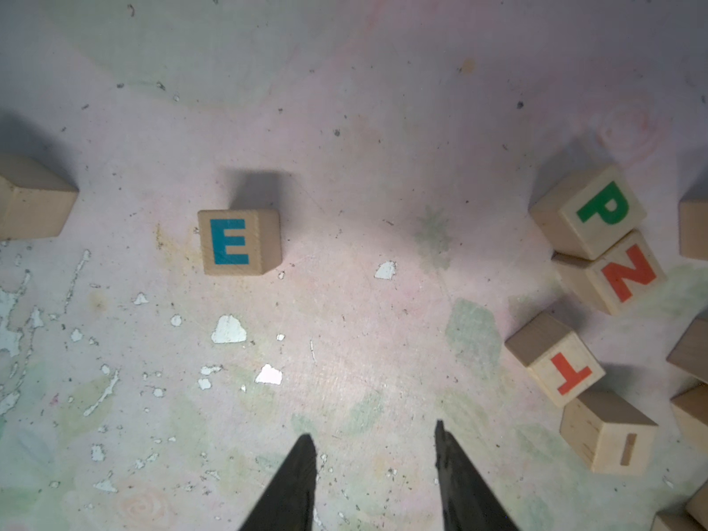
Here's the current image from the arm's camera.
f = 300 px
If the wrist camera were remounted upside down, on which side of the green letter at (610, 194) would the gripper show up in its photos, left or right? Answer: right
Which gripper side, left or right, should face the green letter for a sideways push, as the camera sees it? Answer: right
